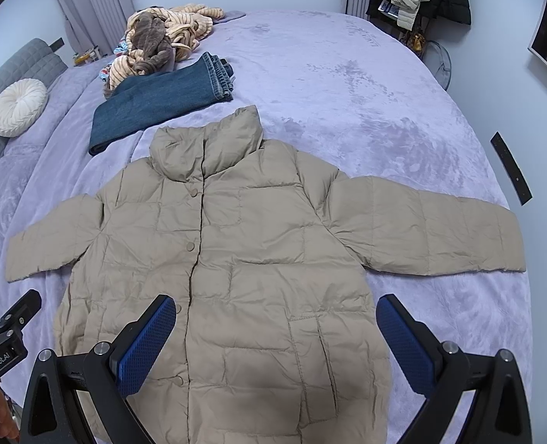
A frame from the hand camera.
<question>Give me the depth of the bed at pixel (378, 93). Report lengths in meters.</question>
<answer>It's 0.544 meters away.</answer>
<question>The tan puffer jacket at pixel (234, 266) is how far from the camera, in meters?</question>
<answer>Close to 0.334 meters.</answer>
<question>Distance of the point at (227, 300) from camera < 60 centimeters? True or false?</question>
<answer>true</answer>
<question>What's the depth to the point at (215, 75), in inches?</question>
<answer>Estimated at 21.7 inches.</answer>
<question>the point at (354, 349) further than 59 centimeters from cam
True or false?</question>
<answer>false</answer>
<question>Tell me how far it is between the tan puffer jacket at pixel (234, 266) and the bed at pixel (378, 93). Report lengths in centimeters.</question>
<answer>About 58.6 centimeters.</answer>
